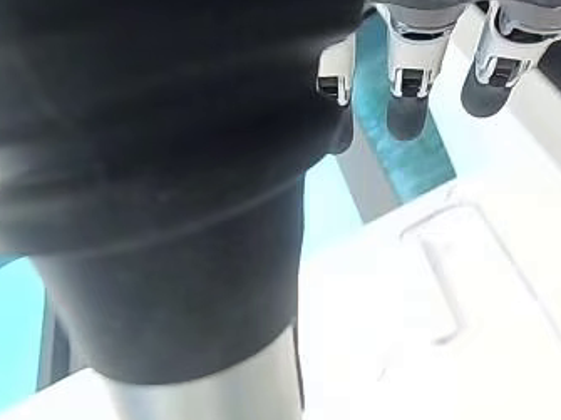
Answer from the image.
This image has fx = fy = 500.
From this vantage point, how far off is point (180,352), in centimeters? 6.4 centimeters.
What distance separates point (313,72) from the camera, in centimeters? 6.2 centimeters.
How far away does point (228,290) sit from the point where this was shot, in centimeters? 6.3 centimeters.
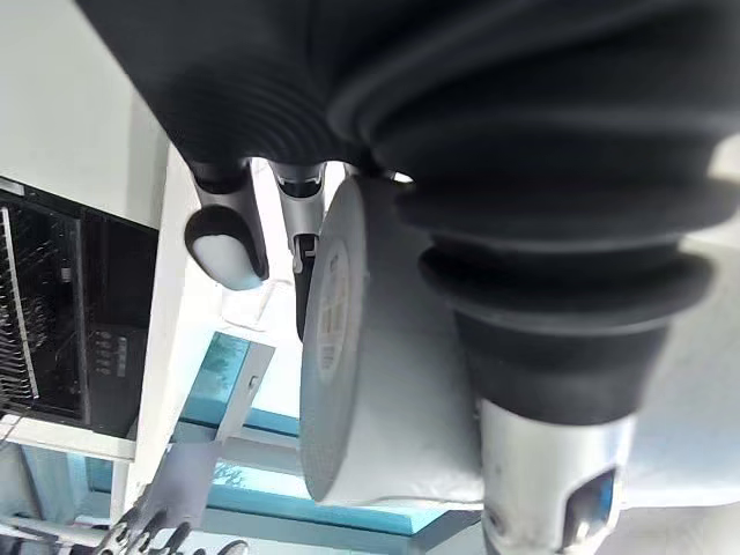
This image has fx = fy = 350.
From this vantage point, how far off is point (176,53), in centimeters? 6.2 centimeters.
What distance separates point (301,126) from the camera, in centimeters? 7.6 centimeters.
How far away does point (278,170) sit from the point where this was shot, in centimeters? 12.1 centimeters.
